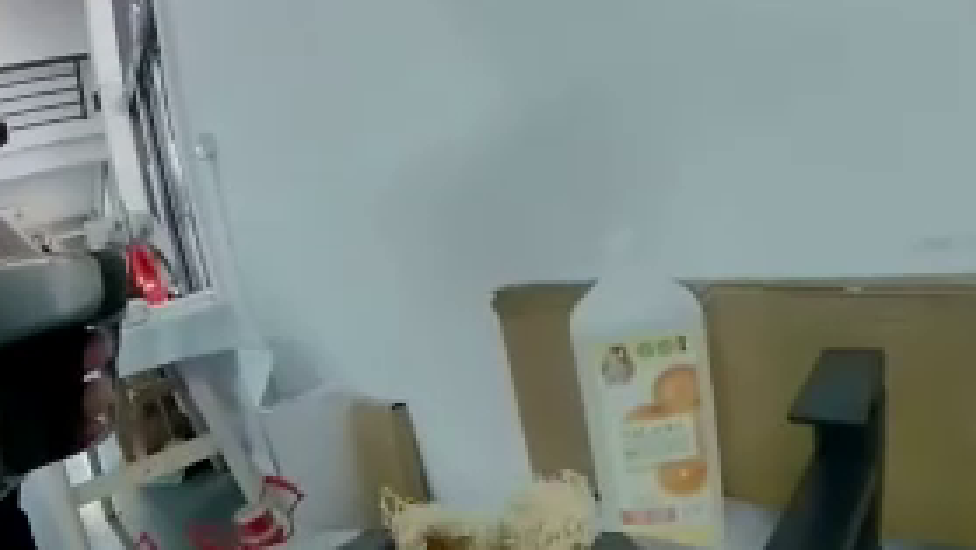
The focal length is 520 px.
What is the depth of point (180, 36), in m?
1.68
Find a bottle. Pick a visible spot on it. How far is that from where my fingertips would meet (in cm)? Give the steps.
Where the fingertips would meet: pixel (471, 531), depth ≈ 10.7 cm
Bottle: pixel (638, 331), depth ≈ 36.1 cm
Ahead = object depth - fingertip depth = 36.1 - 10.7 = 25.4 cm
Right of the fingertips ≈ 10.1 cm
Down from the fingertips ≈ -2.0 cm
Distance = √(ahead² + right² + down²) = √(25.4² + 10.1² + (-2.0)²) = 27.4 cm
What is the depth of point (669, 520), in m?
0.38
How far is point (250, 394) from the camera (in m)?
1.10
